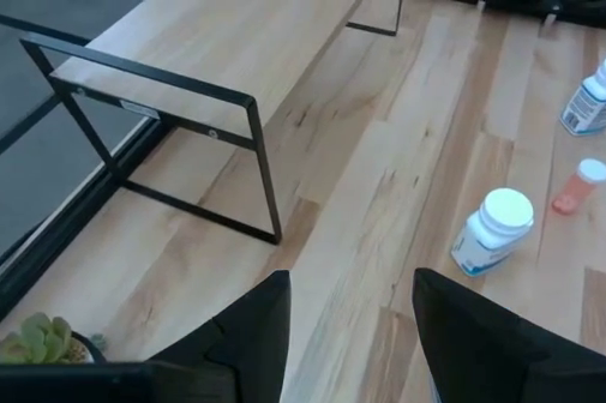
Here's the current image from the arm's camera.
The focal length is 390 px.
[request] Tell me whether the jaws would still fall short of the cap located at [593, 172] once pushed 20 cm along their axis.
(1) Yes (2) No
[reply] 1
[request] Say how far the tool tip is from the white bottle located at [499, 223].
(1) 45 cm (2) 24 cm
[reply] 2
[request] Left of the end effector or right of it, where's the cap located at [593, 172]?
(1) left (2) right
[reply] 2
